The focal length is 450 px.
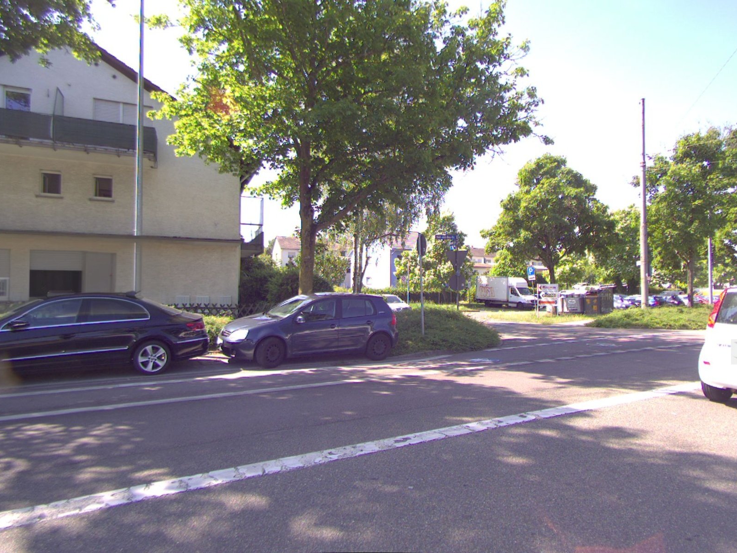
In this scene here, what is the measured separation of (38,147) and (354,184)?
420 inches

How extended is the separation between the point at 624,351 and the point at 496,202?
19110mm

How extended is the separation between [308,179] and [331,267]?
37.9 feet

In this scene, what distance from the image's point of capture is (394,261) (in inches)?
1906

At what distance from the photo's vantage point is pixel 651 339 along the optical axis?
43.3 ft

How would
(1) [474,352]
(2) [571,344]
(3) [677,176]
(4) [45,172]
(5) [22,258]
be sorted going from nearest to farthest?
1. (1) [474,352]
2. (2) [571,344]
3. (5) [22,258]
4. (4) [45,172]
5. (3) [677,176]

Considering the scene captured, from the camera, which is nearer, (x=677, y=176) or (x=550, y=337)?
(x=550, y=337)

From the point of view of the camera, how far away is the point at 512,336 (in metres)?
15.4

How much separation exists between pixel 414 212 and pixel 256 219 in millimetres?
7327

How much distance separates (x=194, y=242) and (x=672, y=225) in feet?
72.7

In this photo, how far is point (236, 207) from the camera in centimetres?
1878

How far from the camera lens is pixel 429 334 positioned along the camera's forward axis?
1175 centimetres

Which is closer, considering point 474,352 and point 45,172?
point 474,352

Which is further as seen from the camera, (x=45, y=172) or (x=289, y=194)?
(x=45, y=172)

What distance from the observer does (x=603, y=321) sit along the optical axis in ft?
69.8

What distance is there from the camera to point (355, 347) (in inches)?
407

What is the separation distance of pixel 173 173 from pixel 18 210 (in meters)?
5.19

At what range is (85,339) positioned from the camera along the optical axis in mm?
7771

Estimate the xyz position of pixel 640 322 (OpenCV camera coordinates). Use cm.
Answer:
(1235, 201, 2057)

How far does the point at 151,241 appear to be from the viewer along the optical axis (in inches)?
679

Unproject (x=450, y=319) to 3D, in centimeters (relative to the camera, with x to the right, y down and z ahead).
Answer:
(245, 123, 1349)

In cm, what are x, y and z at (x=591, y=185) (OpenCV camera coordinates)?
(1434, -559, 2909)

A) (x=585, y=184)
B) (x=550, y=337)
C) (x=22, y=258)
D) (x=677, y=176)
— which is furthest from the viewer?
(x=585, y=184)
